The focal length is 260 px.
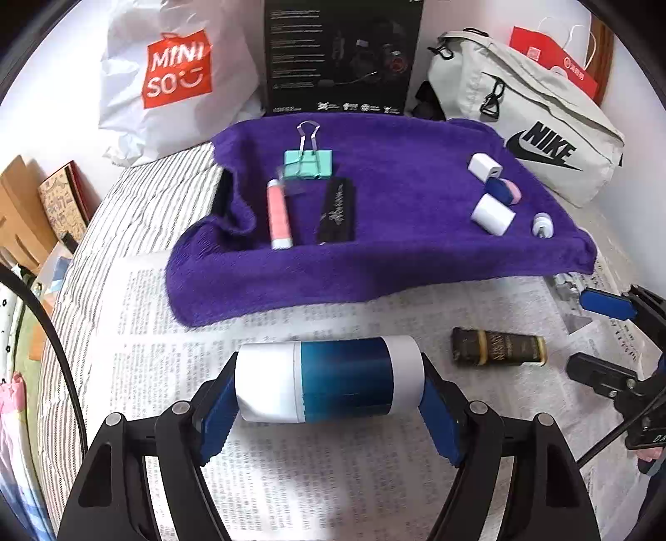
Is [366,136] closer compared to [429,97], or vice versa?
[366,136]

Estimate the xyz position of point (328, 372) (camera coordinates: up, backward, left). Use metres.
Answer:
(-0.031, -0.092, 0.000)

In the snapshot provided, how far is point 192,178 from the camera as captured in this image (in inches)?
9.08

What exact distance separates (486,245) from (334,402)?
0.130 m

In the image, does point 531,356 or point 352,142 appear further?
point 352,142

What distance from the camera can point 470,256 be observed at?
5.52 inches

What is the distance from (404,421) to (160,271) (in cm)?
18.8

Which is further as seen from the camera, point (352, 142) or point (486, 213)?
point (352, 142)

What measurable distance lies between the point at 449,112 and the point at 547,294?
32.0 cm

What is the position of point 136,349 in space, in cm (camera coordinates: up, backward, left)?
(-3.9, -12.8, 12.5)

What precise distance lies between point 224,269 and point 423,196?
179mm

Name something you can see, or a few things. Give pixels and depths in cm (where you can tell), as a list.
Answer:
- black bar (338,210): 17.6 cm
- newspaper (333,479): 9.9 cm
- pink tube (278,214): 16.6 cm
- Miniso bag (175,79)
- teal binder clip (309,163): 21.0 cm
- black box (339,58)

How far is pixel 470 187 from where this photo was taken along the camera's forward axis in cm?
22.9

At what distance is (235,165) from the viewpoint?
177 millimetres

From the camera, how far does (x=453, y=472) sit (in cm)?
9.8

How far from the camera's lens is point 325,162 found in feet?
0.690

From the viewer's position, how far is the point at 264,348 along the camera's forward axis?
0.332ft

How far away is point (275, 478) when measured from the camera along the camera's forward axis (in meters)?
0.098
